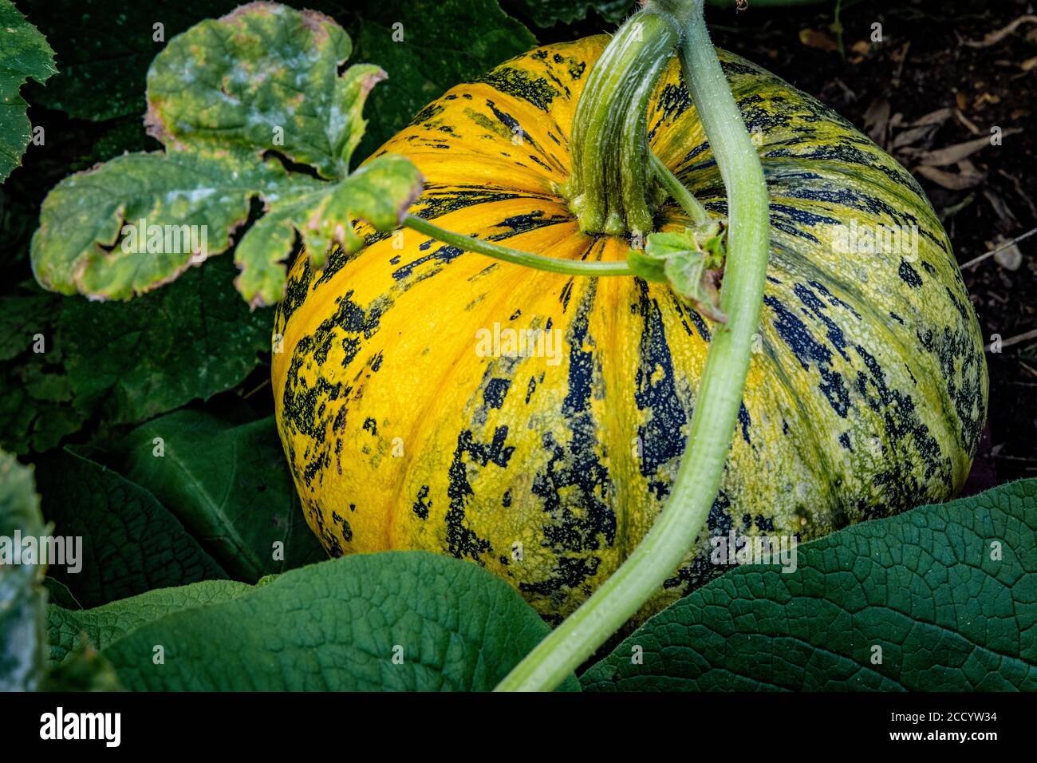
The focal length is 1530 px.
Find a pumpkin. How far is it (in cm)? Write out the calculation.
Position in the image: (621, 358)
Edge pixels: (273, 384), (967, 311)
Apparent size = sqrt((967 - 273)**2 + (384 - 311)**2) = 698 px
Actual size ~ 26.0 cm
Distance from the camera = focal length * actual size / apparent size = 1530 * 26.0 / 698 = 57.0 cm
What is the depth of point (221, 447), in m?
0.707
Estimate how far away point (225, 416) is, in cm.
75.0
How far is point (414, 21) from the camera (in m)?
0.711
